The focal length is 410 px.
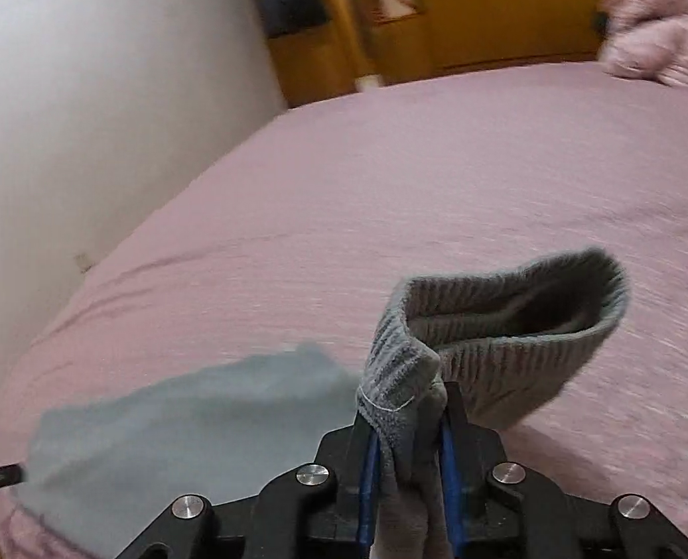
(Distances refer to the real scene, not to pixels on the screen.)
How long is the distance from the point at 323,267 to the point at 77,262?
1.76 m

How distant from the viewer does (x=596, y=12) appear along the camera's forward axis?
6.017ft

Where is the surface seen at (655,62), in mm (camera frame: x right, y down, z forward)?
(851, -637, 776)

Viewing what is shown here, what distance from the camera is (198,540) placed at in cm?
5.9

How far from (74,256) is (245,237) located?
1.56 meters

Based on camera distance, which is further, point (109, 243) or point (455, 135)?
point (109, 243)

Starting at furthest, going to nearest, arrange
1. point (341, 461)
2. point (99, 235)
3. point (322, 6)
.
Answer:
point (322, 6)
point (99, 235)
point (341, 461)

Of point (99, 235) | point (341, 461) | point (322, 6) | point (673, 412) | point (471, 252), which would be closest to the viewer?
point (341, 461)

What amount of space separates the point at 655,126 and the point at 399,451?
31.85 inches

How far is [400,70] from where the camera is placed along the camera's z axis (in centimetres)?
278.6

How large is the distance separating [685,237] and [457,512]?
0.43 metres

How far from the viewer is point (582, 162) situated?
1.685 feet

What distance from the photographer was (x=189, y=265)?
61.4 cm

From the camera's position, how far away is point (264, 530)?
6.1cm

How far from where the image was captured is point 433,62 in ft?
8.57

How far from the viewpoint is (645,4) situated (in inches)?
29.58

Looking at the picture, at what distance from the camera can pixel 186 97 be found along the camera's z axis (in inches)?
94.25

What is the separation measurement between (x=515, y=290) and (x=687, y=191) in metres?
0.47

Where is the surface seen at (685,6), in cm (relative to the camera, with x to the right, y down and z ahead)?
(90.9, -79.8, 63.4)

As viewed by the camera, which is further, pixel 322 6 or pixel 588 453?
pixel 322 6

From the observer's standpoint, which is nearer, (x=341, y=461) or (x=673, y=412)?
(x=341, y=461)

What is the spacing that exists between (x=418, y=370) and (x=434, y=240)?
0.39 m

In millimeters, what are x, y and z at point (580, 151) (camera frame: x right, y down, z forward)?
(371, -210, 549)
